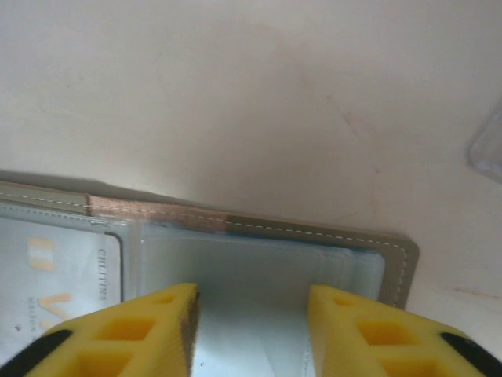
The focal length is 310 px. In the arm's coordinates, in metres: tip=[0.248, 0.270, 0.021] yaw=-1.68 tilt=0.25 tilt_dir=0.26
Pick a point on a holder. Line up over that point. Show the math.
Holder: at (396, 267)
Where the gripper would land: (255, 286)
Error right in the picture ≈ 0.043 m
Error up in the picture ≈ 0.009 m
Picture right, in the arm's axes = (cos(yaw), sin(yaw)) = (cos(-1.68), sin(-1.68)) = (-0.109, -0.994)
Picture up, in the arm's axes = (-sin(yaw), cos(yaw)) = (0.994, -0.109)
Move = error right * picture right + error up * picture up = 0.043 * (-0.109, -0.994) + 0.009 * (0.994, -0.109) = (0.004, -0.044) m
Target = tip + move = (0.248, 0.270) + (0.004, -0.044) = (0.252, 0.226) m
Length of the move = sqrt(0.004^2 + (-0.044)^2) = 0.044 m
Lined up before the move (within 0.02 m)? 0.044 >= 0.02, so no
